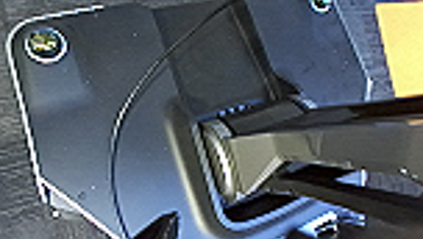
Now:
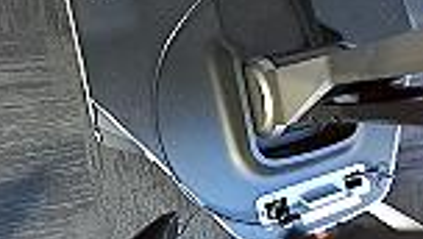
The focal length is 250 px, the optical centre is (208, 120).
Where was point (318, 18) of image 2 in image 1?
[275, 71]
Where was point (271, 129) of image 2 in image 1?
[233, 194]
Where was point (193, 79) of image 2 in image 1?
[152, 144]
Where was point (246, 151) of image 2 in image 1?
[211, 217]
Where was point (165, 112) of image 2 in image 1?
[123, 183]
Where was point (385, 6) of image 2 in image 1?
[337, 54]
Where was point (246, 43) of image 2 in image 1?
[206, 99]
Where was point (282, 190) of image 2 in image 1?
out of view
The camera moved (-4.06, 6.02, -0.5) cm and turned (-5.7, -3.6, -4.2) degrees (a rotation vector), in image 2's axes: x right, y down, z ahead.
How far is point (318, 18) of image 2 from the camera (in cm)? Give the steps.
Match in image 1: (275, 71)
Lens distortion: small
Without the rotation = (275, 71) rotated by (5.7, 3.6, 4.2) degrees = (299, 49)
Disparity in y = 49 - 18 = 31 px
Pixels from centre = 49 - 120 = -71 px
Depth = (focal length * move down - pixels from centre * move ahead) / disparity = (250 * 6.02 - (-71) * (-0.5)) / 31 = (1505 - 35.5) / 31 = 1469.5 / 31 = 47.4 cm
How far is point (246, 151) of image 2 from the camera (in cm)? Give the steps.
Match in image 1: (211, 217)
Lens distortion: small
Without the rotation = (211, 217) rotated by (5.7, 3.6, 4.2) degrees = (220, 190)
Disparity in y = 190 - 151 = 39 px
Pixels from centre = 190 - 120 = 70 px
Depth = (focal length * move down - pixels from centre * move ahead) / disparity = (250 * 6.02 - 70 * (-0.5)) / 39 = (1505 - (-35)) / 39 = 1540 / 39 = 39.5 cm
